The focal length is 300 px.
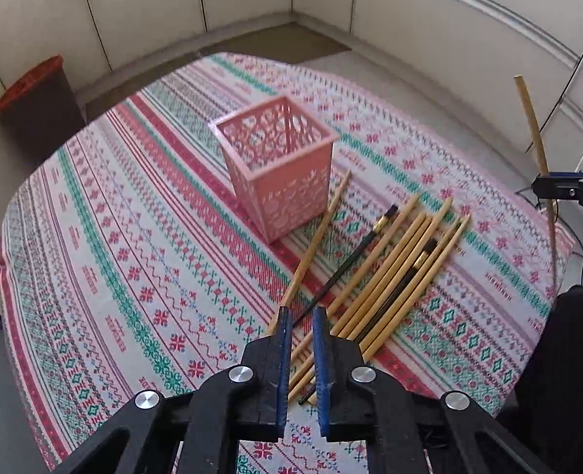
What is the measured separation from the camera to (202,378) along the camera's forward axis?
0.219 metres

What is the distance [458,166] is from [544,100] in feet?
1.541

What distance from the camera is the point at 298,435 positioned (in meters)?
0.196

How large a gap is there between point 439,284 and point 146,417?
0.264m

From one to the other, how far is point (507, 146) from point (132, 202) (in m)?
0.885

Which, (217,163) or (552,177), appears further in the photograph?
(217,163)

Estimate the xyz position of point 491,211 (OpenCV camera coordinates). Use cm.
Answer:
(23.2, -3.0, 29.4)

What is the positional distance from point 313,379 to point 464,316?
0.148 m

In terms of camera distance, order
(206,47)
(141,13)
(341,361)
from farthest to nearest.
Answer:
(206,47) > (141,13) > (341,361)

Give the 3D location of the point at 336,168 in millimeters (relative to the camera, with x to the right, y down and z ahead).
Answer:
(50, -76, 327)

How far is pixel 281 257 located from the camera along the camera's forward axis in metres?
0.275

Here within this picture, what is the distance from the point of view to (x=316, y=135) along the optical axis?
0.229 meters

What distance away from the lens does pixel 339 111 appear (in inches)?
14.98

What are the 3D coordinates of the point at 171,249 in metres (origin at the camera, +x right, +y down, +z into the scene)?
(-0.119, 0.012, 0.281)

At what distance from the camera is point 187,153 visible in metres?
0.348

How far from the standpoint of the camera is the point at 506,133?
0.623 meters

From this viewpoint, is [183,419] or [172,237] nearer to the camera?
[183,419]

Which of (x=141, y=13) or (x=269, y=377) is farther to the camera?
(x=141, y=13)

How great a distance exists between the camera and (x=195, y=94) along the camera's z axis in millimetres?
405

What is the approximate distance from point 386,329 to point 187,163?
11.08 inches

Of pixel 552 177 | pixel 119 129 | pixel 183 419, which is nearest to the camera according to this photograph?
pixel 183 419

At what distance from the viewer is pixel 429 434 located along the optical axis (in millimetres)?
58

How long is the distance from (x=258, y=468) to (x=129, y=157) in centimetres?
37.9
